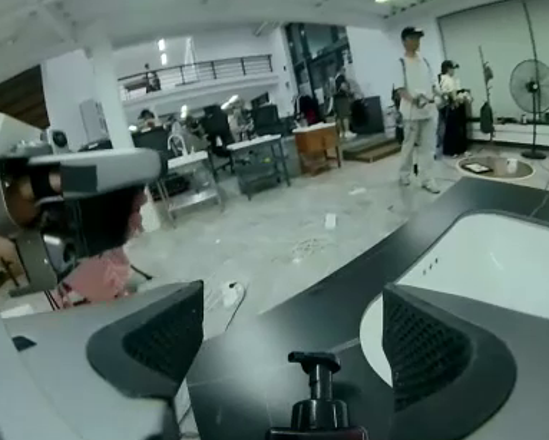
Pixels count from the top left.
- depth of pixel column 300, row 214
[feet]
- 7.5 ft
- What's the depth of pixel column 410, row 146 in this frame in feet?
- 6.4 ft
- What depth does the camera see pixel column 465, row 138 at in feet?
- 8.1 ft
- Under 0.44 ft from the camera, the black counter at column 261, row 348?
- no
